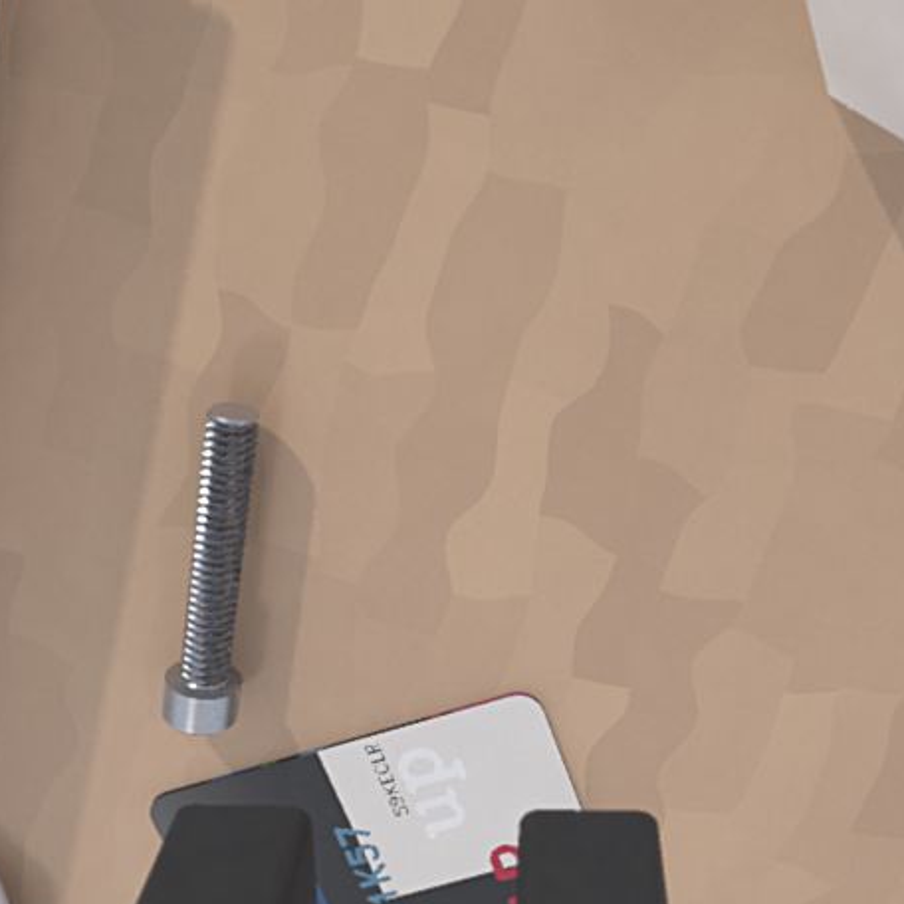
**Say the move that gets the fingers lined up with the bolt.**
Move the gripper 2.8 cm left and 0.1 cm up.

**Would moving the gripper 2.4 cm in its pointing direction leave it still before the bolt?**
Yes.

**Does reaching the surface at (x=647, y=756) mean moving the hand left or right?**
I'm going with right.

